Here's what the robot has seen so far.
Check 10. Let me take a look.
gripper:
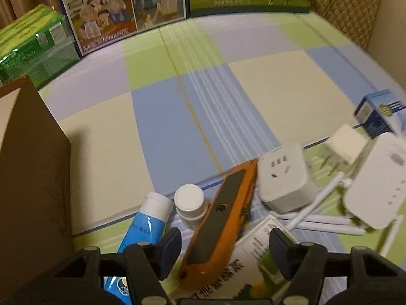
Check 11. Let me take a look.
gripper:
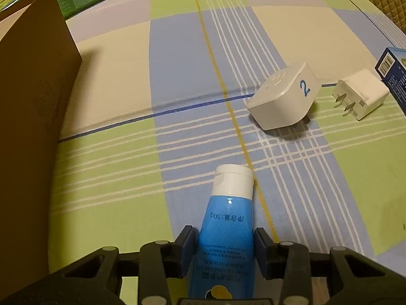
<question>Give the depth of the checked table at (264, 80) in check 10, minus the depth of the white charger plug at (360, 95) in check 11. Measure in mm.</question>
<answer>125 millimetres</answer>
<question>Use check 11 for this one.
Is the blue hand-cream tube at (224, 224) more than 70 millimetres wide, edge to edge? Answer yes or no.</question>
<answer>No</answer>
